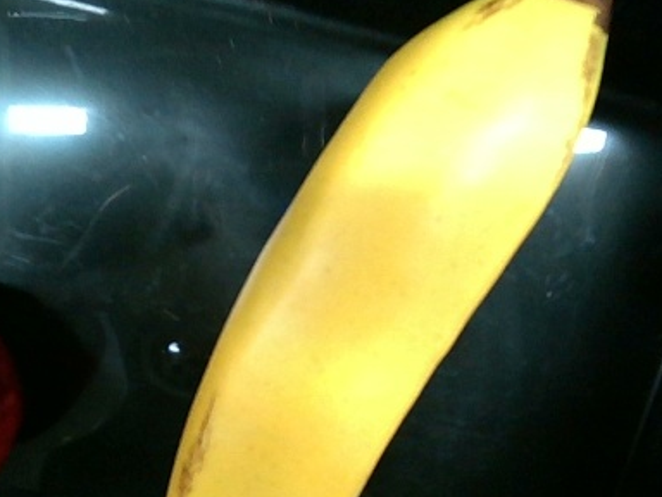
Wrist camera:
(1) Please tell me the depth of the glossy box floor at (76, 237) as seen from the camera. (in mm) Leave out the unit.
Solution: 205
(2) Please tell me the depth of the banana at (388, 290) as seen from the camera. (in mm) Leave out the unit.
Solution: 108
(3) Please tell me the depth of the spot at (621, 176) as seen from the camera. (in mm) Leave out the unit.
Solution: 208
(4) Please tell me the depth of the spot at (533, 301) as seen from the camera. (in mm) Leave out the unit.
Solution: 211
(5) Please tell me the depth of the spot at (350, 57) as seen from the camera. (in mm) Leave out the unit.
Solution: 203
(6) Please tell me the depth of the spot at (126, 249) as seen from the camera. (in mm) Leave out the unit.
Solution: 206
